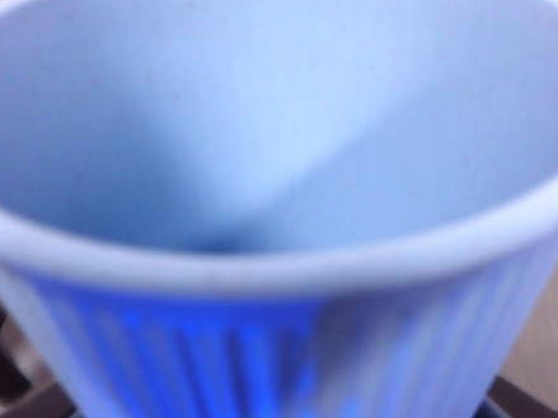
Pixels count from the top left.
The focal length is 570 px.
Could you tell me how far apart the spot at 121,163 and the spot at 309,111 really are? Measure in metres. Digits only.

0.04

What's the depth to the spot at 309,111? Measure in metres. Digits only.

0.11

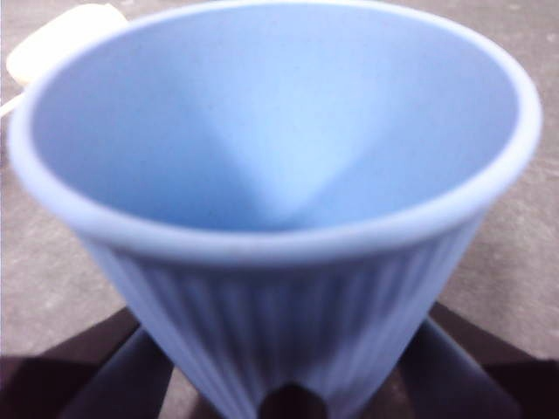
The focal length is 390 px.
Could you tell me how far apart the spot at 383,341 and the cup at pixel 279,219 really are? Measure in metres. Digits only.

0.06

What's the depth to the cup at pixel 279,219? Measure in metres. Digits only.

0.13

